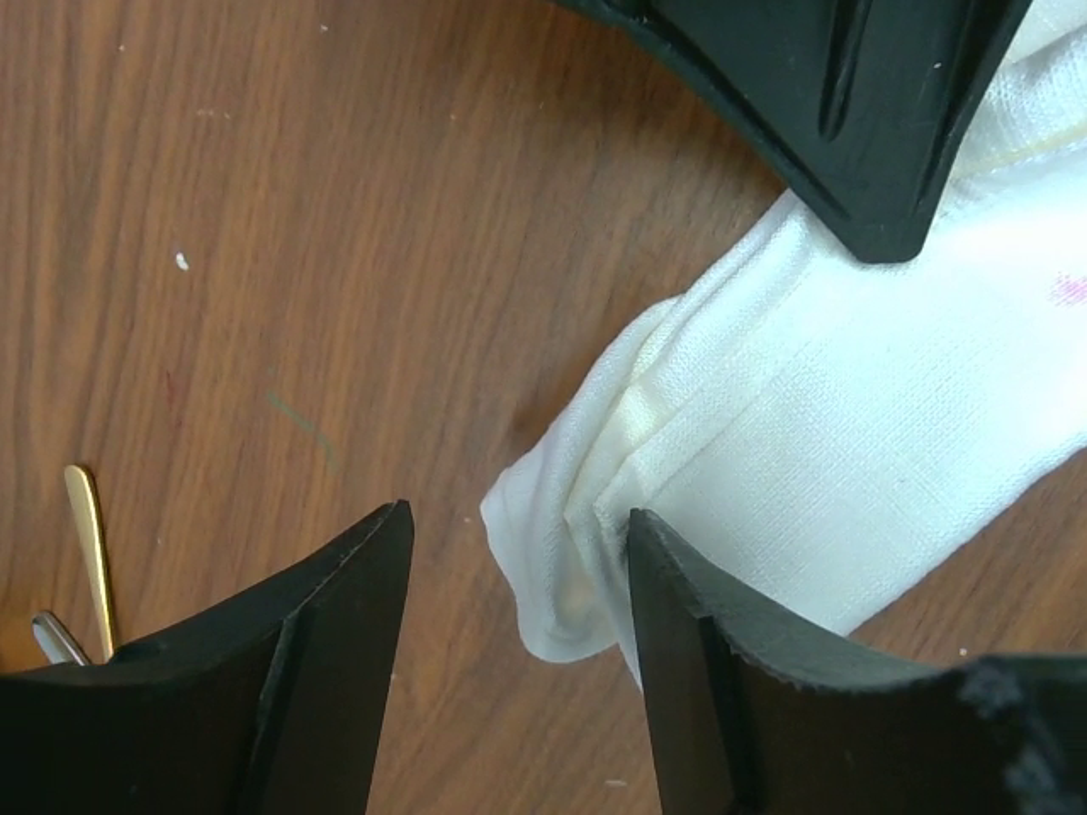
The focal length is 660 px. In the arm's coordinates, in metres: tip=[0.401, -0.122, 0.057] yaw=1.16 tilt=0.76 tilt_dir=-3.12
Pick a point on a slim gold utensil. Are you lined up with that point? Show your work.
Slim gold utensil: at (77, 476)
Where the gripper would land, going straight down: (548, 499)
Error right in the image ≈ -0.195 m
Error up in the image ≈ -0.016 m, after correcting for the viewing angle (in raw pixels, the point is above the landing spot)
Image right, in the arm's axes = (cos(yaw), sin(yaw)) = (cos(1.16), sin(1.16)) = (0.399, 0.917)
Image up, in the arm's axes = (-sin(yaw), cos(yaw)) = (-0.917, 0.399)
Move = error right × image right + error up × image up = -0.195 × (0.399, 0.917) + (-0.016) × (-0.917, 0.399) = (-0.063, -0.185) m
Goal = tip + move = (0.401, -0.122) + (-0.063, -0.185) = (0.338, -0.307) m
Length of the move = √((-0.063)² + (-0.185)²) = 0.195 m
Lined up (within 0.02 m)? 0.195 ≥ 0.02, so no
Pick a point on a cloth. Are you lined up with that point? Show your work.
Cloth: at (827, 416)
Where the gripper would land, going straight down: (548, 499)
Error right in the image ≈ 0.063 m
Error up in the image ≈ 0.023 m
Image right, in the arm's axes = (cos(yaw), sin(yaw)) = (cos(1.16), sin(1.16)) = (0.399, 0.917)
Image up, in the arm's axes = (-sin(yaw), cos(yaw)) = (-0.917, 0.399)
Move = error right × image right + error up × image up = 0.063 × (0.399, 0.917) + 0.023 × (-0.917, 0.399) = (0.004, 0.067) m
Goal = tip + move = (0.401, -0.122) + (0.004, 0.067) = (0.405, -0.055) m
Length of the move = √(0.004² + 0.067²) = 0.067 m
Lined up (within 0.02 m)? 0.067 ≥ 0.02, so no
